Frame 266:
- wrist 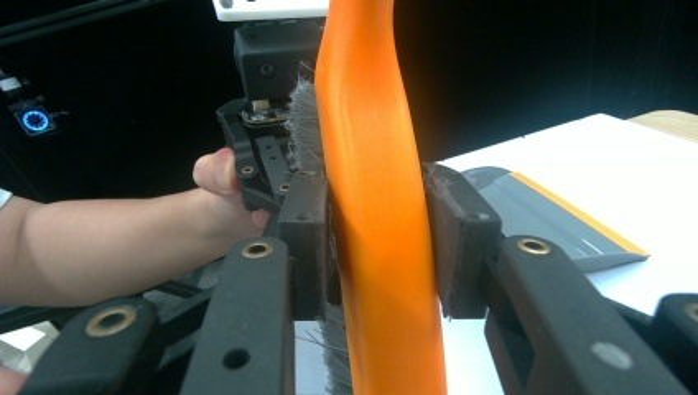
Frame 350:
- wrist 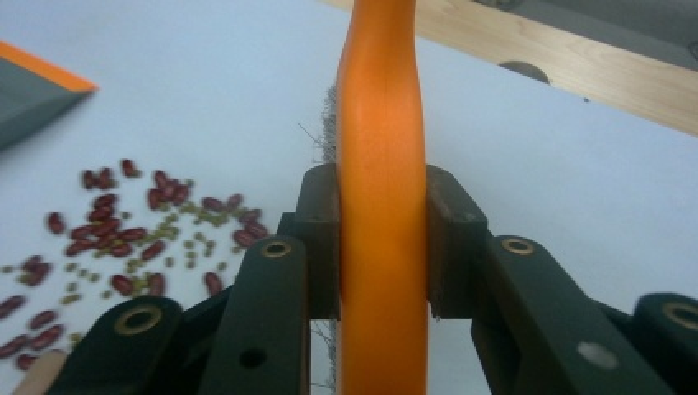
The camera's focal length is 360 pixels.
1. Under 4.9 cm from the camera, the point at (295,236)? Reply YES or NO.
NO
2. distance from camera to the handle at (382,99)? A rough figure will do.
8 cm
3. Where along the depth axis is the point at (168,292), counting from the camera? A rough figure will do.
20 cm
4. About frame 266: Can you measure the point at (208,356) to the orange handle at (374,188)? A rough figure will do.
5 cm
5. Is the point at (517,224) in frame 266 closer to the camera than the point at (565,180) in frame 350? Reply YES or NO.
NO
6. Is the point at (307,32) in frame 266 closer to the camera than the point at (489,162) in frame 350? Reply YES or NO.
YES
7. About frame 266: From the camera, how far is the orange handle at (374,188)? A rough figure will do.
8 cm
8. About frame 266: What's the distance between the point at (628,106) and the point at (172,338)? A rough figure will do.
149 cm
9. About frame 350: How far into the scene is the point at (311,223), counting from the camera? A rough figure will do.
7 cm
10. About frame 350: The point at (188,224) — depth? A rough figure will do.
22 cm
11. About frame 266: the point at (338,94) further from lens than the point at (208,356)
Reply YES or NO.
YES
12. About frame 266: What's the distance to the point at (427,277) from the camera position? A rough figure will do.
9 cm
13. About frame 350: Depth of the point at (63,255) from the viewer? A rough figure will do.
21 cm
